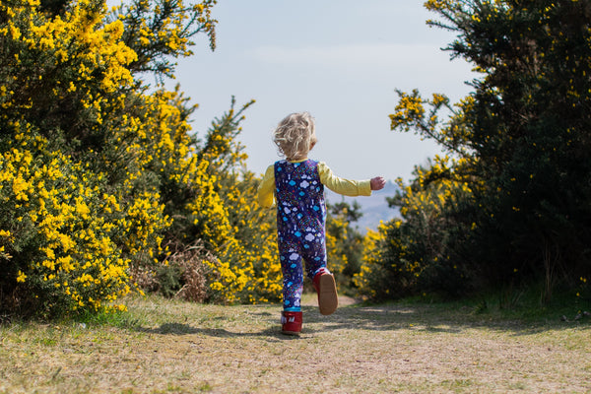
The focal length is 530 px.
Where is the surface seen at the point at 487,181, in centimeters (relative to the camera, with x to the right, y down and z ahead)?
(295, -24, 820)

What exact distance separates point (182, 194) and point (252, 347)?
14.5 feet

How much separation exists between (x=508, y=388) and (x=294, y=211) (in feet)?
7.31

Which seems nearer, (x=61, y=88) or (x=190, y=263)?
(x=61, y=88)

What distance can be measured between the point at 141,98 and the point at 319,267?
11.2ft

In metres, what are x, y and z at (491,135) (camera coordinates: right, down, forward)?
(3.14, -0.99, 8.55)

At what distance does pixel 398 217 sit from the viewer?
1361 cm

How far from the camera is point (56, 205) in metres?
4.16

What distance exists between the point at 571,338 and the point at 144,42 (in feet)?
17.4

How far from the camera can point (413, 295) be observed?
39.1ft

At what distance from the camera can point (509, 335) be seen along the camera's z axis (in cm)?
516

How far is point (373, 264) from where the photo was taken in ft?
46.3

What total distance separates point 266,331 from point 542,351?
227 centimetres

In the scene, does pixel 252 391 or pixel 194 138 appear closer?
pixel 252 391

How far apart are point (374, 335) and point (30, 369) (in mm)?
2864

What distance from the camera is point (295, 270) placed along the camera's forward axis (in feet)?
15.0

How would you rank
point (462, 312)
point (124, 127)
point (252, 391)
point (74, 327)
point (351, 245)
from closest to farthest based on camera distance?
point (252, 391)
point (74, 327)
point (124, 127)
point (462, 312)
point (351, 245)

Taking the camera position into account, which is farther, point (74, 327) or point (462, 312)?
point (462, 312)

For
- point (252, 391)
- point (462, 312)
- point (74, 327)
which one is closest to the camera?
point (252, 391)

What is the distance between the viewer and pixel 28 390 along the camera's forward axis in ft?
8.48

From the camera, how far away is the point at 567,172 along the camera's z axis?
6742mm

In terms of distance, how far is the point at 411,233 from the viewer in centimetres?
1152

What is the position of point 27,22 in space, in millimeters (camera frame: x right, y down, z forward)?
(-2268, -1477, 4496)
